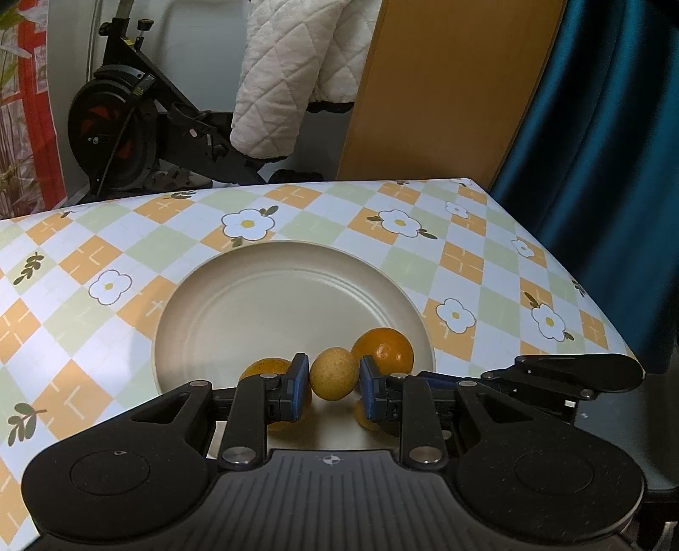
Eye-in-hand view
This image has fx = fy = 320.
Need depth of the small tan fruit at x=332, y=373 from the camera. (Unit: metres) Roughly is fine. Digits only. 0.15
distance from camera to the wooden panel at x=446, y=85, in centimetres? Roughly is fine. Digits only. 45
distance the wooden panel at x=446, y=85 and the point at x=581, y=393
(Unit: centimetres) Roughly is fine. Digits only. 54
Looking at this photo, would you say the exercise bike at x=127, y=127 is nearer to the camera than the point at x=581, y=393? No.
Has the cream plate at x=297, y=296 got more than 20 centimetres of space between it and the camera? Yes.
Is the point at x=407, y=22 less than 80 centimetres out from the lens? Yes.
